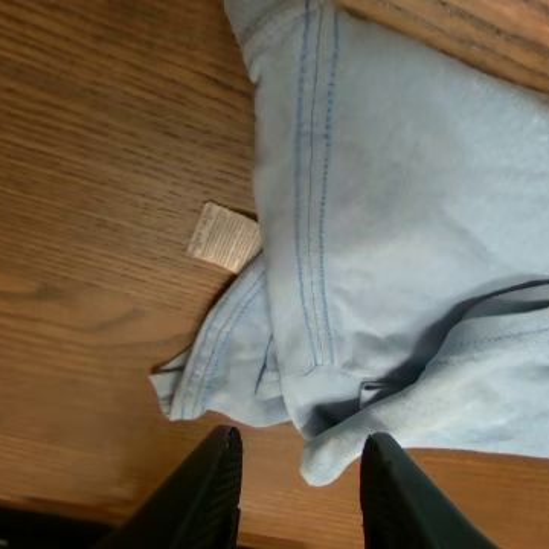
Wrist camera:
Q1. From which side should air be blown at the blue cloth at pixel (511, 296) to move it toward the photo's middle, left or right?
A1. right

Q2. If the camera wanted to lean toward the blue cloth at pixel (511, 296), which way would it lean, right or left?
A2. right

